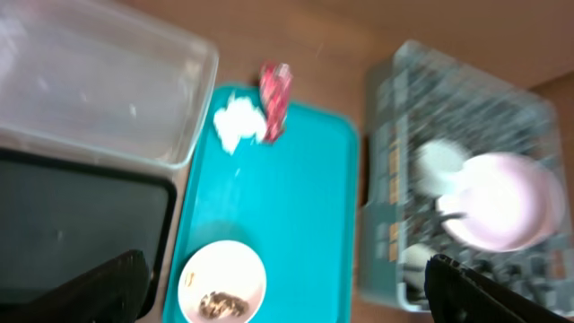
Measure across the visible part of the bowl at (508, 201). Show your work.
True size ~ 18.9 cm
Edges: (473, 246), (536, 161)
Apparent size = sqrt((536 - 473)**2 + (246 - 161)**2) = 106 px
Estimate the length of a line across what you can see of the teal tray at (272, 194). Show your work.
True size ~ 30.7 cm
Edges: (184, 202), (354, 211)
Apparent size = sqrt((354 - 184)**2 + (211 - 202)**2) = 170 px
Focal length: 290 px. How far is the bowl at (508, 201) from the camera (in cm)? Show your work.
Depth = focal length * true size / apparent size = 290 * 18.9 / 106 = 51.7 cm
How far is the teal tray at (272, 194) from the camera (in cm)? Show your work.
Depth = focal length * true size / apparent size = 290 * 30.7 / 170 = 52.4 cm
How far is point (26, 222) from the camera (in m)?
0.36
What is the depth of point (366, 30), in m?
0.69
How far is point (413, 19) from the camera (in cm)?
64.9
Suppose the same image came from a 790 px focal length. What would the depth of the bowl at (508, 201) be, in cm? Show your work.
Depth = focal length * true size / apparent size = 790 * 18.9 / 106 = 140.9 cm
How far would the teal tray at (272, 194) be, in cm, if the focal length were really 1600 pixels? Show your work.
Depth = focal length * true size / apparent size = 1600 * 30.7 / 170 = 288.9 cm
